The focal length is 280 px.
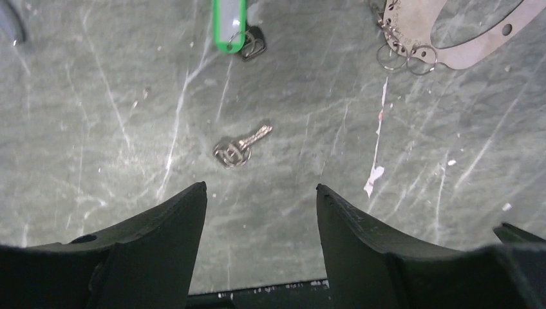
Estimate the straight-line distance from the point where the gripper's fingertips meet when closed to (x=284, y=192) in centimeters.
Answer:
11.2

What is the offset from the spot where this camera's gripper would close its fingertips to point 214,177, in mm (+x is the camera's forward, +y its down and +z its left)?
(93, 1, 45)

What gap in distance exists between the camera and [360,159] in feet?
0.846

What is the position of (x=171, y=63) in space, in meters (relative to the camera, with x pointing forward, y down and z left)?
(0.202, -0.068, 0.073)

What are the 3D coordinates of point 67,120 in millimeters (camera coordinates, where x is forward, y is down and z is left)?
(206, -27, 153)

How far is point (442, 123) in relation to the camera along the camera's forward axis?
0.842 ft

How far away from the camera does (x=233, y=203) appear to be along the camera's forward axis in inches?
10.05

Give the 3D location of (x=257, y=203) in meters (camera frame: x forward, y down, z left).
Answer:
(0.259, 0.044, 0.013)

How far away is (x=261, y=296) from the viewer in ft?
0.999

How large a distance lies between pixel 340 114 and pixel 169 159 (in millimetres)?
149

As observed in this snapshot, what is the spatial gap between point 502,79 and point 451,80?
0.170 feet

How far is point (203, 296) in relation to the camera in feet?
0.962

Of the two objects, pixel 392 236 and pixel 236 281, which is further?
pixel 236 281

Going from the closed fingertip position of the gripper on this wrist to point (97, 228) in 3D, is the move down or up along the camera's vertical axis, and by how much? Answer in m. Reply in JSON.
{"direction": "down", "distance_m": 0.046}

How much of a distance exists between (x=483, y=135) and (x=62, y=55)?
36.3 cm

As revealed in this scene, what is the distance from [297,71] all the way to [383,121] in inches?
3.59

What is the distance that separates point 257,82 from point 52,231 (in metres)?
0.219

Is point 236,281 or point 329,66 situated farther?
point 236,281

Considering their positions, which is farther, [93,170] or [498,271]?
[93,170]

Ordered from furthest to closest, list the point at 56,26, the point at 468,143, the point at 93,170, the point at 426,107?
the point at 468,143 → the point at 426,107 → the point at 93,170 → the point at 56,26

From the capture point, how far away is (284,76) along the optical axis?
21.8cm

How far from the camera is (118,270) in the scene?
63 millimetres

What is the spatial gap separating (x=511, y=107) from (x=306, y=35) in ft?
0.698

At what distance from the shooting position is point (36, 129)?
205mm

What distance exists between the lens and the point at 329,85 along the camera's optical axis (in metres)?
0.226

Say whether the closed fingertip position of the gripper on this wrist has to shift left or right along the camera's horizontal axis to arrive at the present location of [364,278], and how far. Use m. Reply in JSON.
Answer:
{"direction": "right", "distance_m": 0.030}

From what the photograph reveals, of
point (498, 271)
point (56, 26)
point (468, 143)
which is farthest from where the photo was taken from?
point (468, 143)
